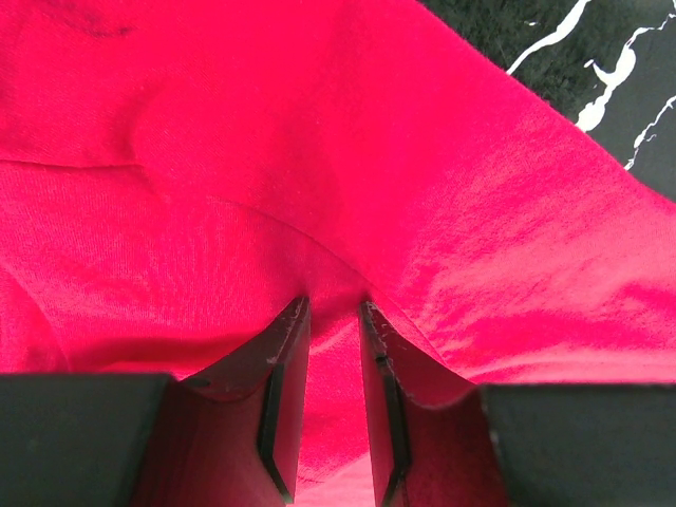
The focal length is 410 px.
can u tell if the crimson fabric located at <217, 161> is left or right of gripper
Left, that's it.

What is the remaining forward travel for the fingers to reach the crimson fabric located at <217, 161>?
Approx. 15 millimeters.

